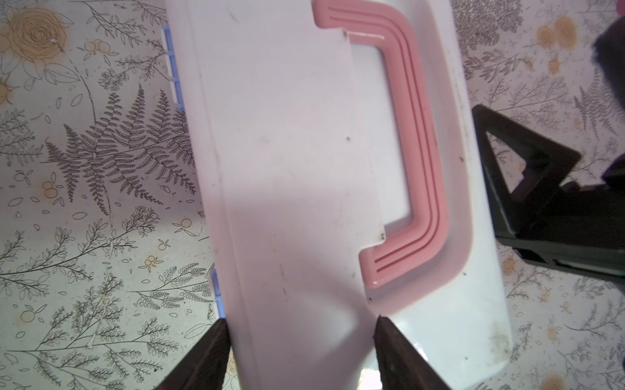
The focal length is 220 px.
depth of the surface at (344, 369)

Approximately 0.092 m.

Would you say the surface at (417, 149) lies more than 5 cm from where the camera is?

Yes.

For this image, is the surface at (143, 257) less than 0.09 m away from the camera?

No.

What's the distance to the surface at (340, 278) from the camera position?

Approximately 0.093 m.

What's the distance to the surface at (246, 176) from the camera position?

Approximately 0.085 m.

